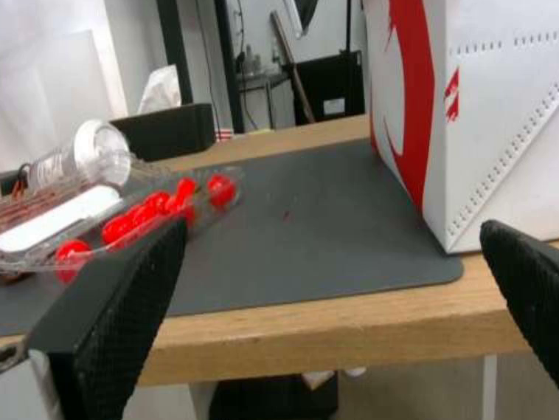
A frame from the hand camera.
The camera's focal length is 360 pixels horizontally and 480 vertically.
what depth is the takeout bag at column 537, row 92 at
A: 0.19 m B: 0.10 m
A
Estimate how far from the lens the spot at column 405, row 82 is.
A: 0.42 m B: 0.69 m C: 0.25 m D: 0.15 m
C
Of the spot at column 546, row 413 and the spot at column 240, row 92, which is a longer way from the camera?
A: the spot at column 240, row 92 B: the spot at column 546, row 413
A
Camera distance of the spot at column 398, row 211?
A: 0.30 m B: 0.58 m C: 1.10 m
A
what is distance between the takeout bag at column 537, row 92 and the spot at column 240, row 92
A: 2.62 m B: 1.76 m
B
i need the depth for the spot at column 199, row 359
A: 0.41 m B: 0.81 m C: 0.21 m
C
